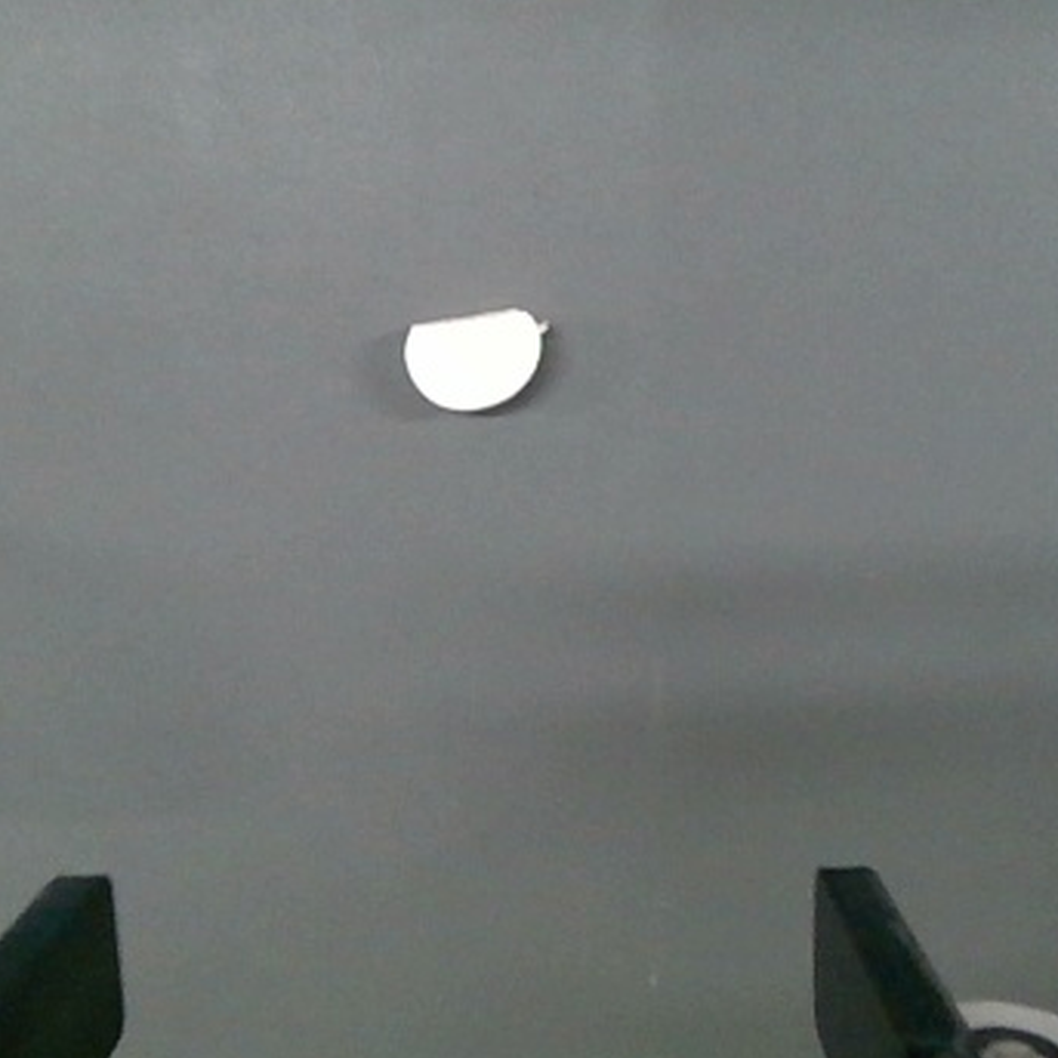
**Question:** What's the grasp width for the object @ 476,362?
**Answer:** 1.8 inches

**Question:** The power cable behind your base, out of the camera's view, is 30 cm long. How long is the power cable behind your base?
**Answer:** The power cable behind your base is 30 cm long.

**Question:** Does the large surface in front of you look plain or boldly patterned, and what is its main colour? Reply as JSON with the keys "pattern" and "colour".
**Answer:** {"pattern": "plain", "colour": "grey"}

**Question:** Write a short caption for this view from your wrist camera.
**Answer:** White rounded piece on grey surface

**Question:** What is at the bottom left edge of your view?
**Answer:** It is one of the dark fingers of your gripper.

